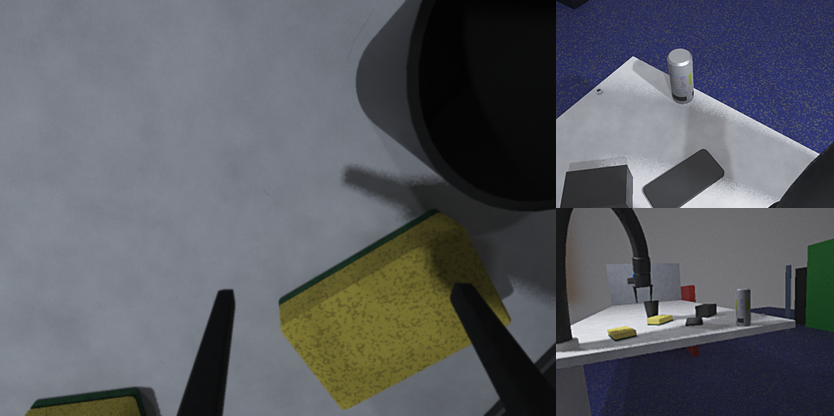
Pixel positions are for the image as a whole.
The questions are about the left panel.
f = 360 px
Q: Which is closer to the hand's fingertips, the cup or the sponge at (x=387, y=308)?
A: sponge
